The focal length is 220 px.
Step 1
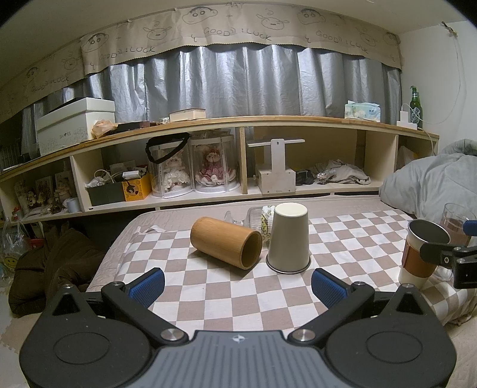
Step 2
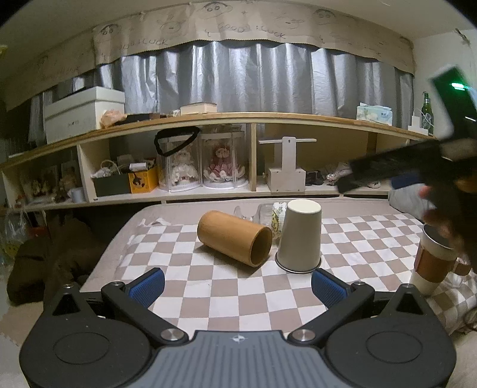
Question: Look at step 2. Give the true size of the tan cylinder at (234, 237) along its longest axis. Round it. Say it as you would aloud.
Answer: fourteen centimetres

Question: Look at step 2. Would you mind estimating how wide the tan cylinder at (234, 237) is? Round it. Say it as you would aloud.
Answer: seven centimetres

